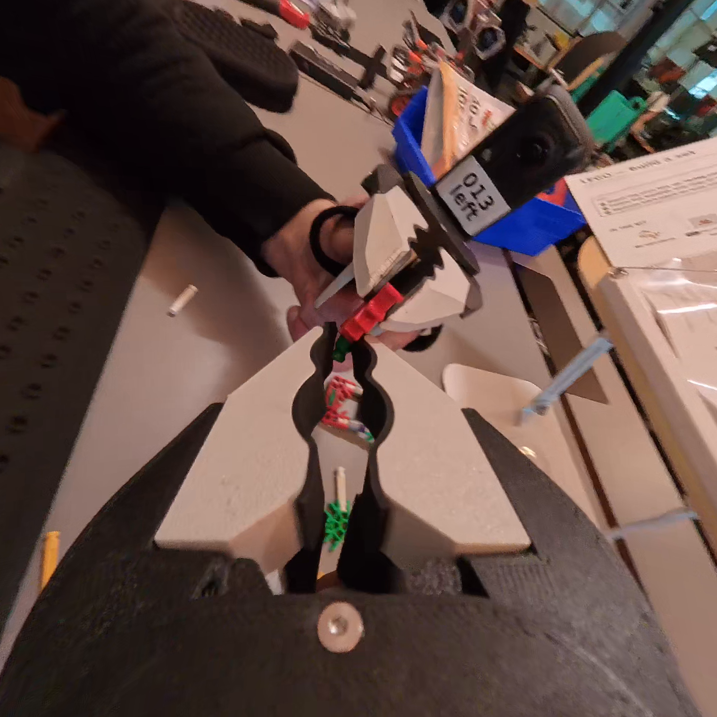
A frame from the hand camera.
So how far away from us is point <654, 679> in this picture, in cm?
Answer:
4.9 cm
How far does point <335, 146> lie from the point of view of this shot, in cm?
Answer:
58.3 cm
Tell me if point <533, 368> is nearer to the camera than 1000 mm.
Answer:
yes
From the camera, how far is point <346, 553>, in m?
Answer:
0.266 m
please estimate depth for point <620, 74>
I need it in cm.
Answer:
90.8 cm
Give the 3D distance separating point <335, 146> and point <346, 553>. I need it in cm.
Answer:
55.9 cm
